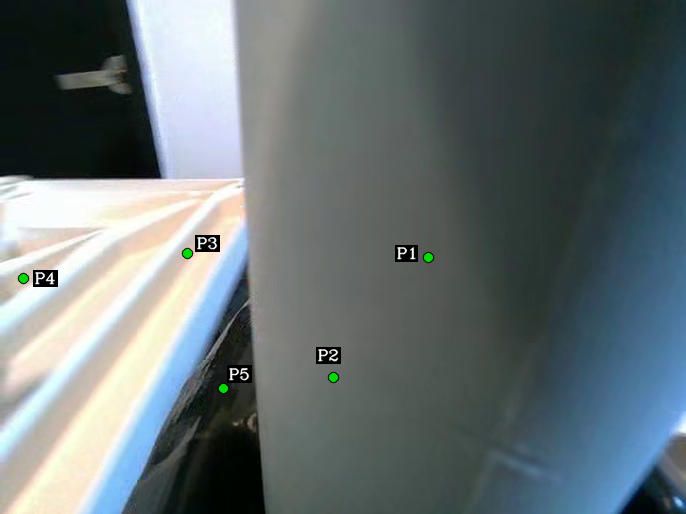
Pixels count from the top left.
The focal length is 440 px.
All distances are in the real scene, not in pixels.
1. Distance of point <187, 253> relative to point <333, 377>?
30.6 cm.
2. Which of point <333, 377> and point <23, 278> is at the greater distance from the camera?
Point <23, 278>.
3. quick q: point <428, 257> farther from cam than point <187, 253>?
No.
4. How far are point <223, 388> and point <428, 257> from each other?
3.5 cm.
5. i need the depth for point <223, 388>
6.2 cm.
